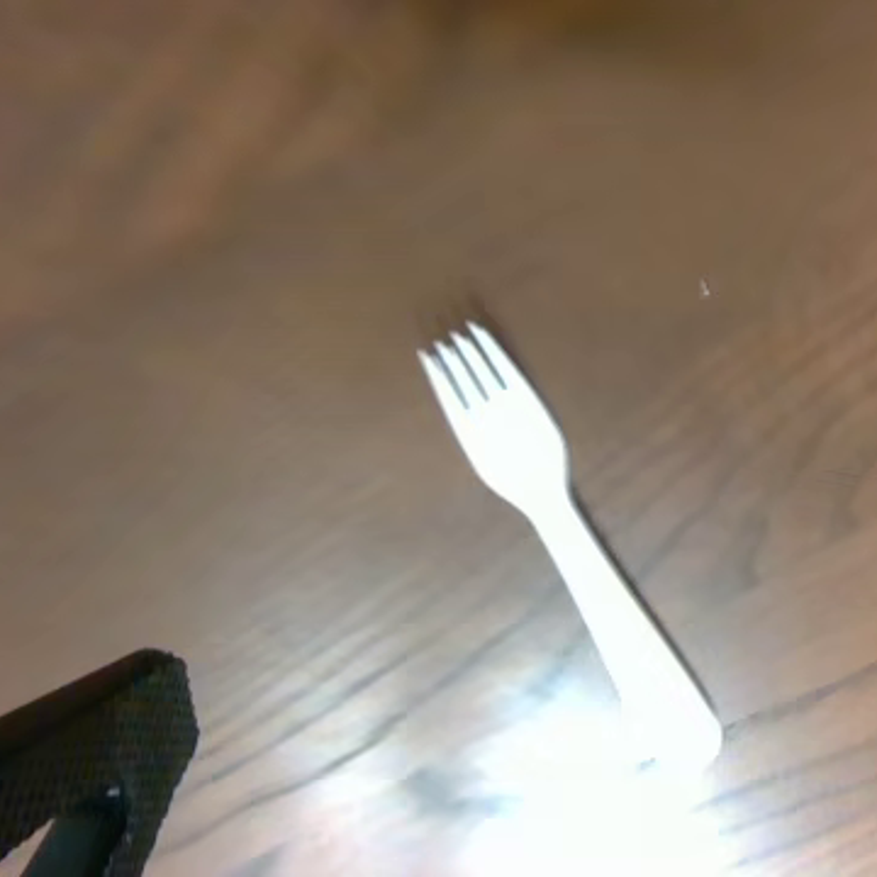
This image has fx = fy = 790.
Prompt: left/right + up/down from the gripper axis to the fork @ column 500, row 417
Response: left: 0.7 inches, down: 0.9 inches

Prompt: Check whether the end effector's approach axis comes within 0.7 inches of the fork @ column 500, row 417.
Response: no

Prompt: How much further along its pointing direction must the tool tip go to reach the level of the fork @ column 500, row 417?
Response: around 5.8 inches

